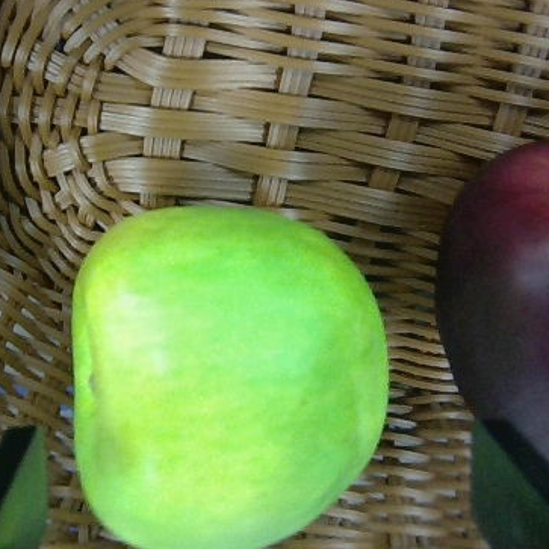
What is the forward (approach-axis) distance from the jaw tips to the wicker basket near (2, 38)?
4.1 cm.
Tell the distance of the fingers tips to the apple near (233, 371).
2.0 cm.
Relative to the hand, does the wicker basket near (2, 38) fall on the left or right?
Left.
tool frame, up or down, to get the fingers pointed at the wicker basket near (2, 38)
Up.
